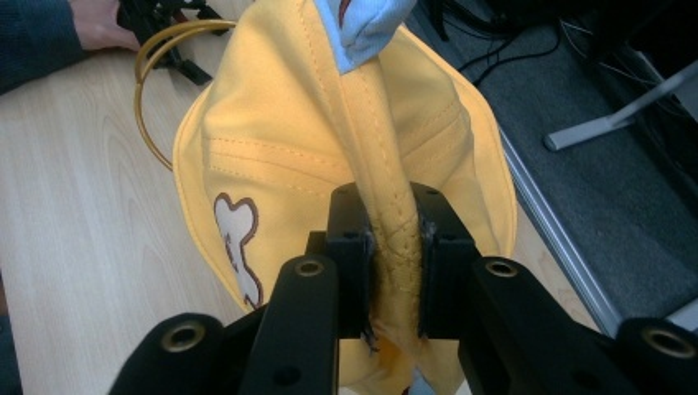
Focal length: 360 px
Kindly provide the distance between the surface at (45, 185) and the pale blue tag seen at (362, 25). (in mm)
I get 465 millimetres.
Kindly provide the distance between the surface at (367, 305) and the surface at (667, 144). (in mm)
I get 1963 millimetres.
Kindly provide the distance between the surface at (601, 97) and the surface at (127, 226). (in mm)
I get 1876 millimetres.
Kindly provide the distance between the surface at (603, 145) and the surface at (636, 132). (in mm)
I get 218 millimetres.
